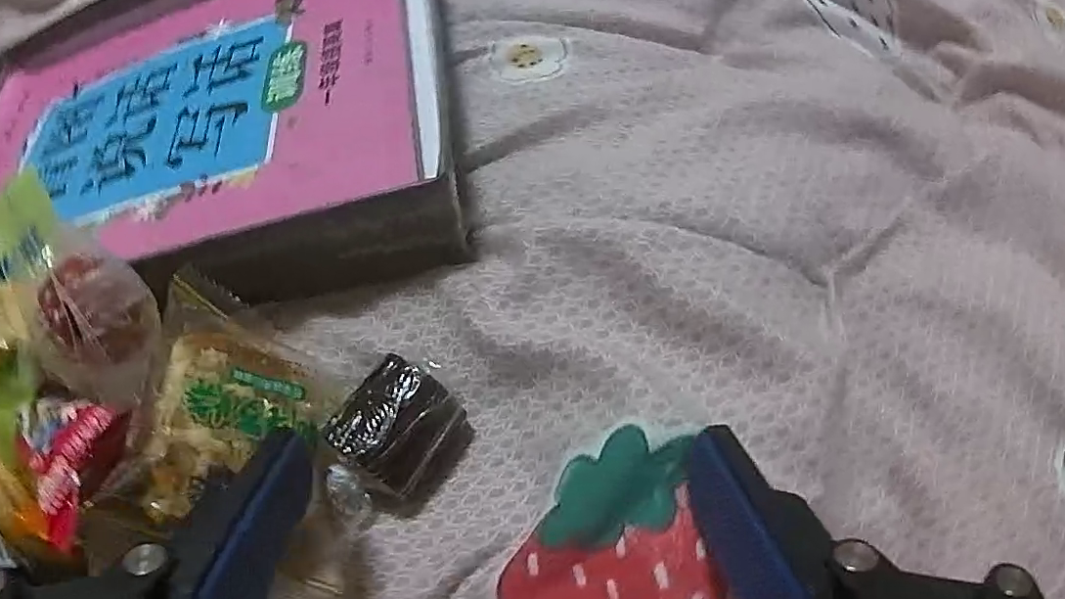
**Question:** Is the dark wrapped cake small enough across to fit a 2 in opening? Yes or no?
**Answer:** Yes

